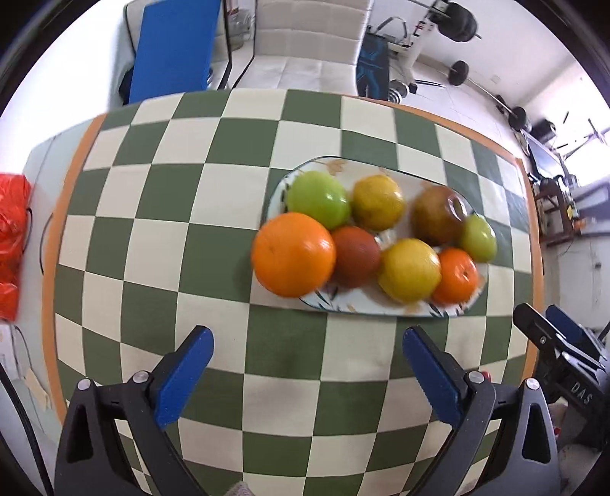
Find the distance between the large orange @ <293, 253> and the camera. Around 15.3 cm
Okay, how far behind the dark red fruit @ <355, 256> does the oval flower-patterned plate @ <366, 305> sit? Around 3.3 cm
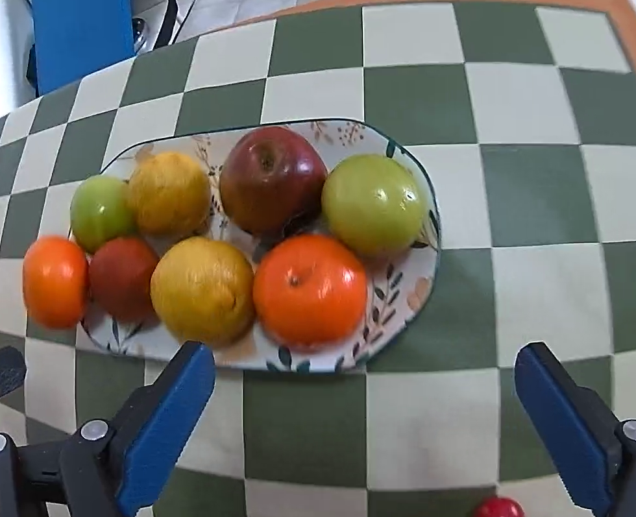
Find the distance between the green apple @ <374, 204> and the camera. Around 19.5 cm
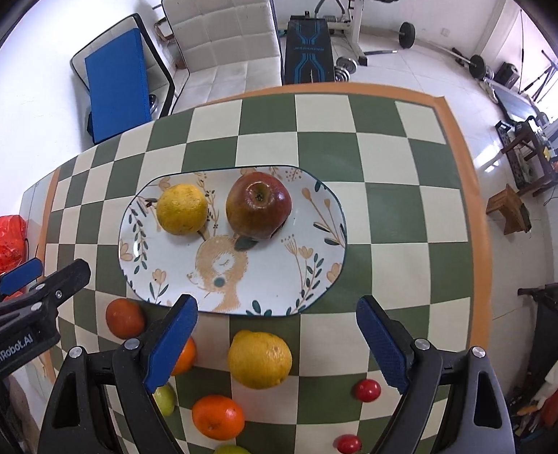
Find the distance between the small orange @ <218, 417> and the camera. Around 16.4 cm
